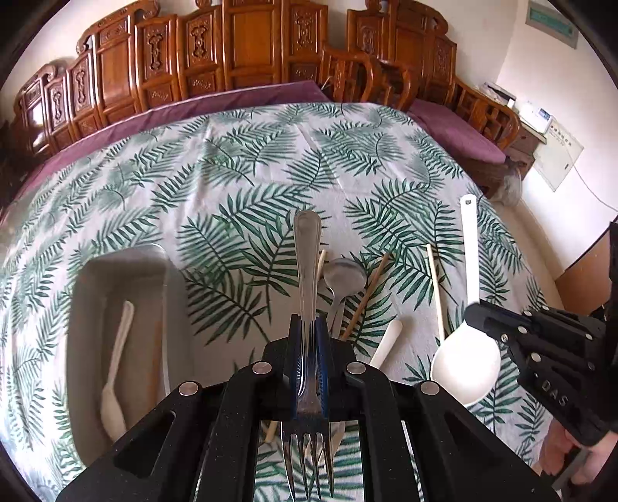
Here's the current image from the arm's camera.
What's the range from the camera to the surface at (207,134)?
approximately 37.9 centimeters
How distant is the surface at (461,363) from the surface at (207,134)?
approximately 50.4 centimeters
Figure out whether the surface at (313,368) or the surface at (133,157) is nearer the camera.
the surface at (313,368)
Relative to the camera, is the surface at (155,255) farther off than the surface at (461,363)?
yes
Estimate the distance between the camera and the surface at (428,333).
approximately 21.0 centimeters
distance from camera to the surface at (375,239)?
approximately 26.8 centimeters
